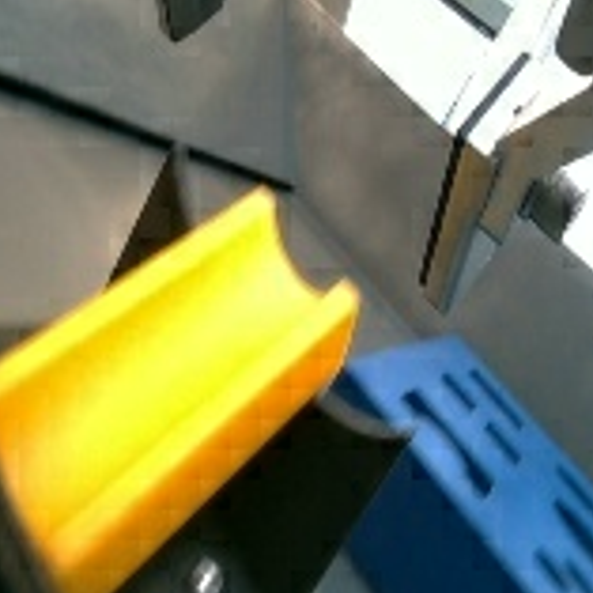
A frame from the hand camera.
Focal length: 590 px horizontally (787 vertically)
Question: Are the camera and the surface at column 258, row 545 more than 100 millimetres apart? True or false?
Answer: true

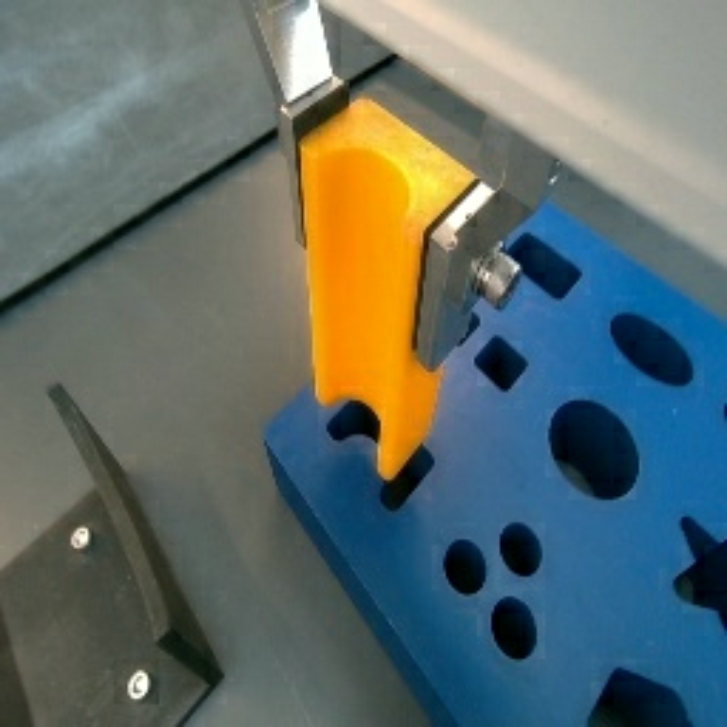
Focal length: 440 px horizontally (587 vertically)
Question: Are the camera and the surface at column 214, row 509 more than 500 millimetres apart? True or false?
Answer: false

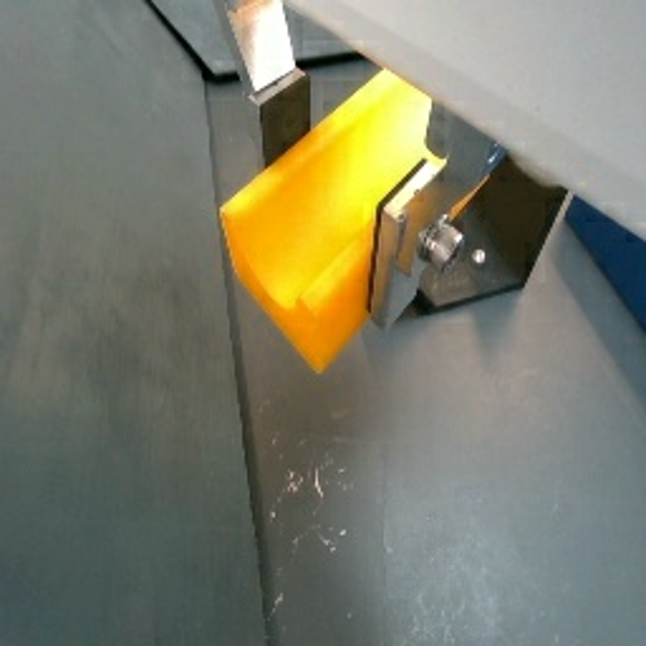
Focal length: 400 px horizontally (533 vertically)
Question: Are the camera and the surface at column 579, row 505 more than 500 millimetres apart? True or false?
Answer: false

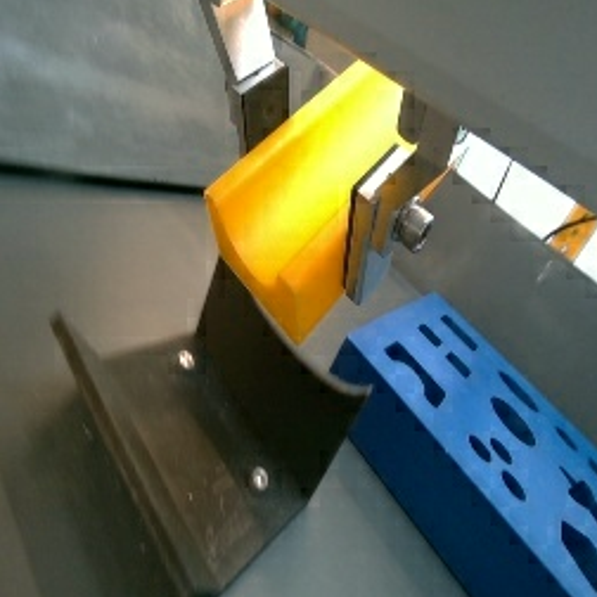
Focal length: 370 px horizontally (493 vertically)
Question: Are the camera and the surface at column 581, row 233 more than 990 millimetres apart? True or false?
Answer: false

